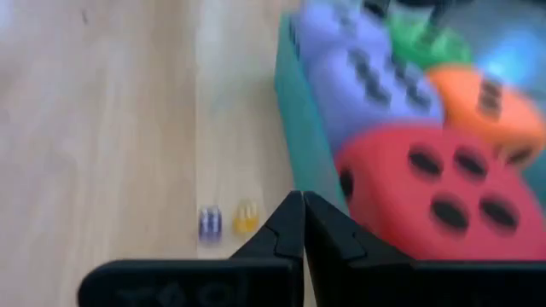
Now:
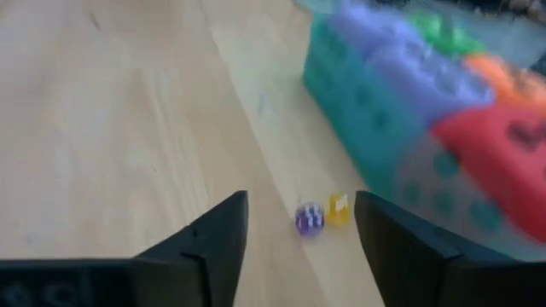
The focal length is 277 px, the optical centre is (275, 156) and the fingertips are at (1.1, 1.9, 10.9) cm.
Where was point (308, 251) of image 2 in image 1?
[201, 253]
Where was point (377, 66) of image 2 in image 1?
[318, 73]
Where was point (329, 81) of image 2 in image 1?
[284, 84]
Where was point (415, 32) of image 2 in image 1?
[385, 38]
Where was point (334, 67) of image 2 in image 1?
[287, 70]
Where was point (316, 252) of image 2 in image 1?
[208, 255]
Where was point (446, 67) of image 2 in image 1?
[393, 78]
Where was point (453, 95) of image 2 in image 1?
[384, 110]
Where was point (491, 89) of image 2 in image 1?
[438, 105]
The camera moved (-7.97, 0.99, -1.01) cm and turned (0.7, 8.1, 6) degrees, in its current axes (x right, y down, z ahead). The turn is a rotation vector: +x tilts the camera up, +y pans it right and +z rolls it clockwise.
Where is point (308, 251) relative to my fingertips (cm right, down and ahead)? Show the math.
In image 1: (201, 253)
Lens distortion: small
Corrected for the turn = (201, 253) rotated by (-0.7, -8.1, -6) degrees = (168, 271)
Parallax in x = 168 - 308 = -140 px
Pixels from centre = 168 - 275 = -107 px
Depth = (focal length * move right - pixels from centre * move ahead) / parallax = (277 * (-7.97) - (-107) * (-1.01)) / (-140) = (-2207.69 - 108.07) / (-140) = -2315.76 / (-140) = 16.5 cm
Right of the camera = (x - centre x) * depth / focal length = (308 - 275) * 16.5 / 277 = 2.0 cm
Down from the camera = (y - centre y) * depth / focal length = (251 - 156) * 16.5 / 277 = 5.7 cm
From the fingertips = (right, down, depth) - fingertips = (2.0, 5.7, 16.5) - (1.1, 1.9, 10.9) = (0.9, 3.8, 5.6) cm
Between the fingers? no
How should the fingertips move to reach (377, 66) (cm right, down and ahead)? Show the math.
In image 1: (318, 73)
Lens distortion: small
Corrected for the turn = (318, 73) rotated by (-0.7, -8.1, -6) degrees = (270, 76)
Parallax in x = 270 - 377 = -107 px
Pixels from centre = 270 - 275 = -5 px
Depth = (focal length * move right - pixels from centre * move ahead) / parallax = (277 * (-7.97) - (-5) * (-1.01)) / (-107) = (-2207.69 - 5.05) / (-107) = -2212.74 / (-107) = 20.7 cm
Right of the camera = (x - centre x) * depth / focal length = (377 - 275) * 20.7 / 277 = 7.6 cm
Down from the camera = (y - centre y) * depth / focal length = (66 - 156) * 20.7 / 277 = -6.7 cm
From the fingertips = (right, down, depth) - fingertips = (7.6, -6.7, 20.7) - (1.1, 1.9, 10.9) = (6.5, -8.6, 9.8) cm
Between the fingers? no
